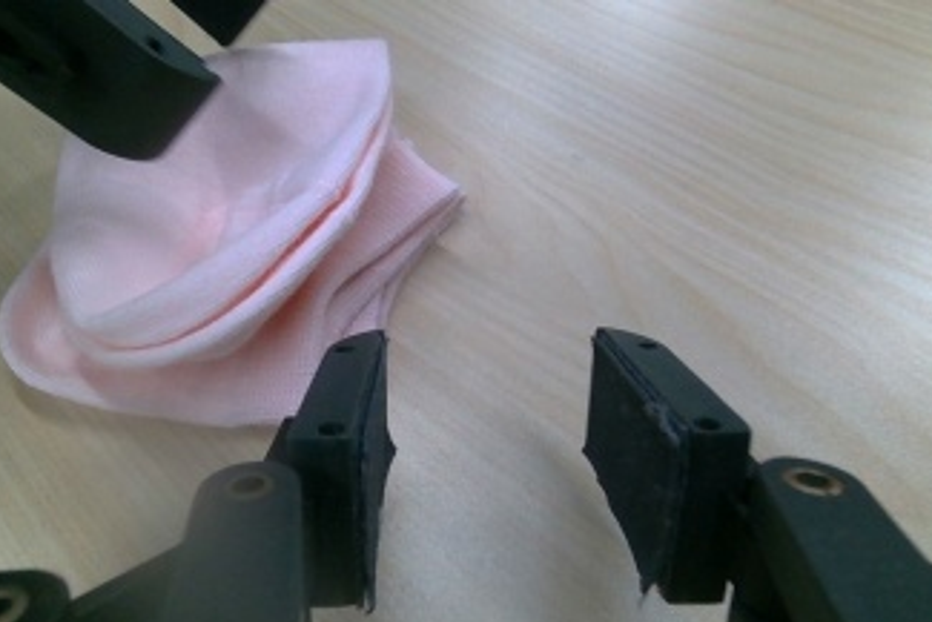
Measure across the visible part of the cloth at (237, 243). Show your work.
Real size ≈ 9.8 cm
Opposite edges: (16, 370), (409, 145)
Apparent size = √((409 - 16)² + (370 - 145)²) = 453 px
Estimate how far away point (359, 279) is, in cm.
13.8
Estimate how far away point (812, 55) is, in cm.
20.5
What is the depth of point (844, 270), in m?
0.150
